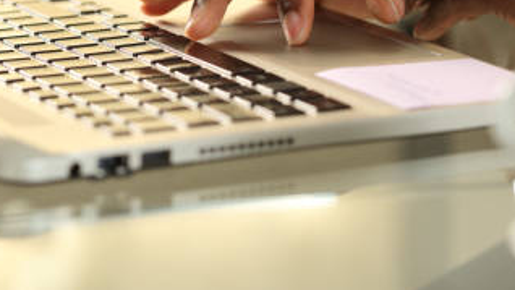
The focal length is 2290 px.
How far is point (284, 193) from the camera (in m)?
0.834
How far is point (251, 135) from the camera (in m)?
0.852
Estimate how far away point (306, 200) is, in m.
0.830
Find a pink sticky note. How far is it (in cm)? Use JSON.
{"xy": [426, 81], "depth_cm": 92.1}
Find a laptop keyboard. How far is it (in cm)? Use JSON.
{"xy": [93, 59], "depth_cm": 95.0}
